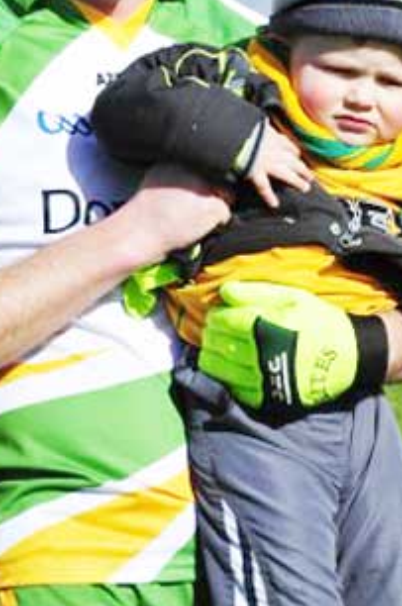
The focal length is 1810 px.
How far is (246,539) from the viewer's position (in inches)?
105

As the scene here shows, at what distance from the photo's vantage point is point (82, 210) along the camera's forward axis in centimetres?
272

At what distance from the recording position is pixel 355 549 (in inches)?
109

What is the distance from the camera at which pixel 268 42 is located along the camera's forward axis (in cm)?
286

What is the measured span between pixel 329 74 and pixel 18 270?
0.58 meters

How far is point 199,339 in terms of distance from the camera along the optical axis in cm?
272

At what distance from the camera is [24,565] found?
104 inches

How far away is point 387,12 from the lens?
8.91ft

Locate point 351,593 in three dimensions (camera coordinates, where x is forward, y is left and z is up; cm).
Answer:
(279, -23, -45)

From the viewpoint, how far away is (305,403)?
265 cm

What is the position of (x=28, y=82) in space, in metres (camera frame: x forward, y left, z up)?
(2.69, 0.26, 0.33)

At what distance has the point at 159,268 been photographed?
268 centimetres

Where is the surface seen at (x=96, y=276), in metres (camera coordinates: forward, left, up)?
(2.54, 0.15, 0.04)

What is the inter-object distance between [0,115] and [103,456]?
1.72 ft

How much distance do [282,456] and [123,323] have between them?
1.01 ft

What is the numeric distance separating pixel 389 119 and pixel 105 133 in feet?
1.47

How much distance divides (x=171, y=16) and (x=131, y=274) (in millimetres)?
530

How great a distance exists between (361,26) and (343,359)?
1.64 feet
